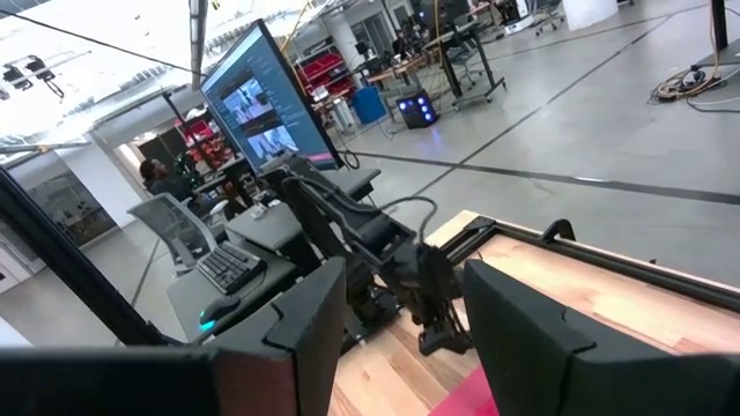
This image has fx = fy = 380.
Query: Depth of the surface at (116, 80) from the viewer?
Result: 5072 millimeters.
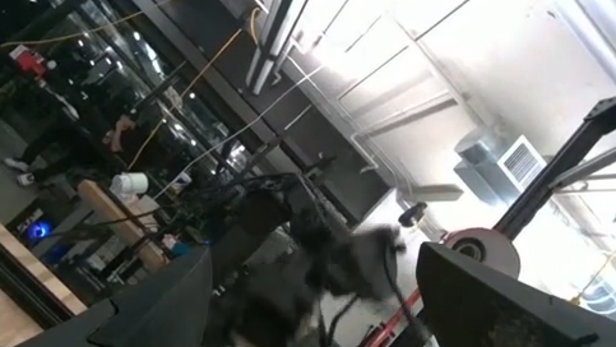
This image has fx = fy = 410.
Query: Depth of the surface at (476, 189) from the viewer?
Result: 3060 millimeters.
